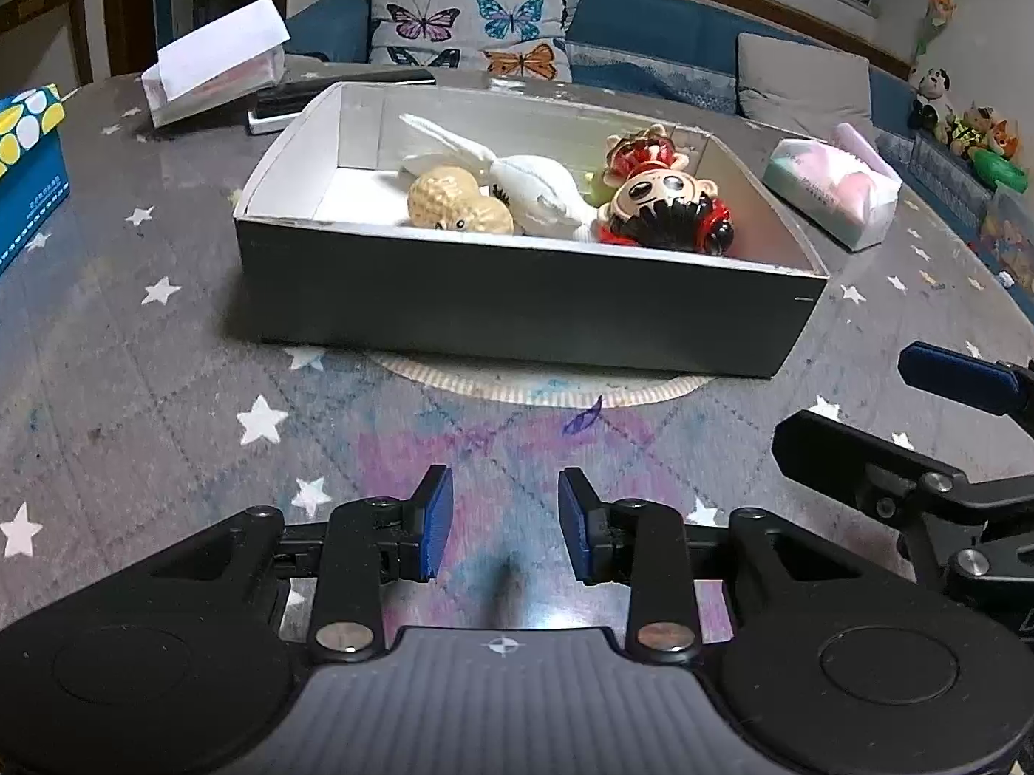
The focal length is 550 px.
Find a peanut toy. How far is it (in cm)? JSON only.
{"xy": [458, 205], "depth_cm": 29.4}
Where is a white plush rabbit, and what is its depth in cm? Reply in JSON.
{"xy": [532, 182], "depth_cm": 30.9}
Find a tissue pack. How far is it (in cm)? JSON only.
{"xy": [835, 190], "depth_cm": 41.3}
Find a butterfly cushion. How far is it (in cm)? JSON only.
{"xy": [473, 12], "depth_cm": 141.5}
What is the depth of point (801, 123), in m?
1.68
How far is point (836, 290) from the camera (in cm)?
36.9
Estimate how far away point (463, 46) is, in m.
1.43
